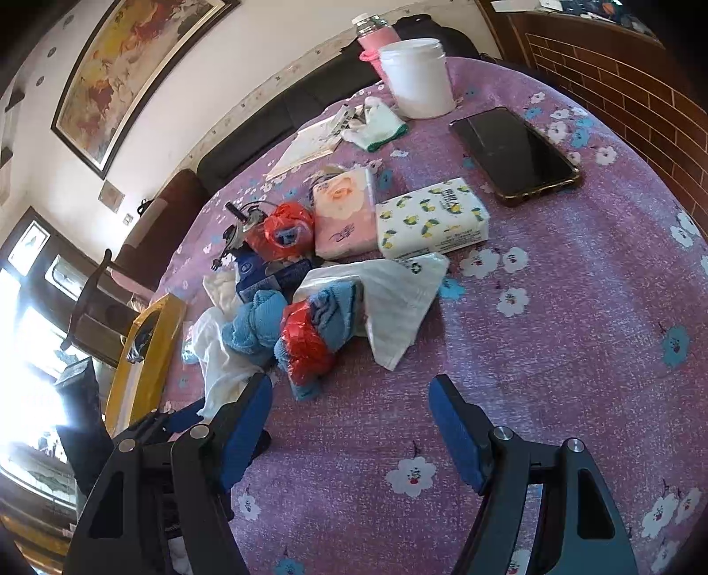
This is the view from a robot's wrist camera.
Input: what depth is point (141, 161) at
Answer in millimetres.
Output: 1478
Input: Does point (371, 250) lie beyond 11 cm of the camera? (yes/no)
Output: Yes
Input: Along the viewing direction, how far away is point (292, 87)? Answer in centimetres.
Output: 113.5
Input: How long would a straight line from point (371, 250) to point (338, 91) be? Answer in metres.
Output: 1.388
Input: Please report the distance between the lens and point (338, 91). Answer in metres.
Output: 1.091
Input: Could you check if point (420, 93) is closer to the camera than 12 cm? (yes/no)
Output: No
